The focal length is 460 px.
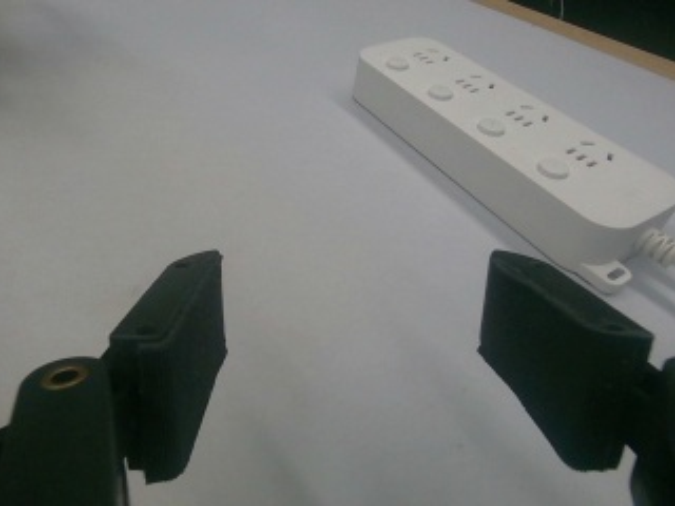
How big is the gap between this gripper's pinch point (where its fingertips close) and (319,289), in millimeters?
93

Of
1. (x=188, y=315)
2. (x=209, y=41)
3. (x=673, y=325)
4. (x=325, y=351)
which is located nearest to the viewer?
(x=188, y=315)

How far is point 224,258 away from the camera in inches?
8.34

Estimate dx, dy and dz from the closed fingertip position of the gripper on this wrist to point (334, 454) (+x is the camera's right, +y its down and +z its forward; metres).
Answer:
(-0.002, 0.062, 0.043)

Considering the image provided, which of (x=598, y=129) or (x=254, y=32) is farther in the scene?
(x=254, y=32)

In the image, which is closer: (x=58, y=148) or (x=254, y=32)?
(x=58, y=148)

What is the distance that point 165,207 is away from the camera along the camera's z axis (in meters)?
0.231

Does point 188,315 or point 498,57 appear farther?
point 498,57

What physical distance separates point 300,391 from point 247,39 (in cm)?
32.2

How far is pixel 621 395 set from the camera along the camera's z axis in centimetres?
7.2

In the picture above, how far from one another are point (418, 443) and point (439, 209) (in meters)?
0.129

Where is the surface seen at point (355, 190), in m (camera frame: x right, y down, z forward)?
(0.009, -0.034, 0.256)

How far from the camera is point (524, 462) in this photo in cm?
16.3

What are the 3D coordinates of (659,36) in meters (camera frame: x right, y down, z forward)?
(1.006, -0.680, 1.512)

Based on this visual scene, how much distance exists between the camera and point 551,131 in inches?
10.04

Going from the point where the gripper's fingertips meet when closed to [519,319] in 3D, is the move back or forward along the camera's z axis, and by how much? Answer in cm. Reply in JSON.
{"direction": "back", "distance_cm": 2.3}

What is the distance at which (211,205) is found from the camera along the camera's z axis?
23.6cm

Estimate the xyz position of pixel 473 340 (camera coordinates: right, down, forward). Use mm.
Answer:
(56, 37, 196)

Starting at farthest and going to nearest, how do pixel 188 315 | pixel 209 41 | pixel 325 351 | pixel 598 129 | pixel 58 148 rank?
pixel 209 41 → pixel 598 129 → pixel 58 148 → pixel 325 351 → pixel 188 315

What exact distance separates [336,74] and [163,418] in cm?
32.8

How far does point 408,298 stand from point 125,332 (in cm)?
15.4

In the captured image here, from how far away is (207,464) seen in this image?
14.9 cm

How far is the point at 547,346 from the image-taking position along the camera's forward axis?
0.271ft

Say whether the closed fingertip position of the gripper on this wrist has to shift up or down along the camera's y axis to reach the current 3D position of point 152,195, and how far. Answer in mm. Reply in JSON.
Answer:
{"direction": "up", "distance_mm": 37}

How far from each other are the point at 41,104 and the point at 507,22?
0.417 meters

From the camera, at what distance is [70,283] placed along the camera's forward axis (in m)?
0.191

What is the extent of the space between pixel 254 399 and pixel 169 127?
19.2 centimetres
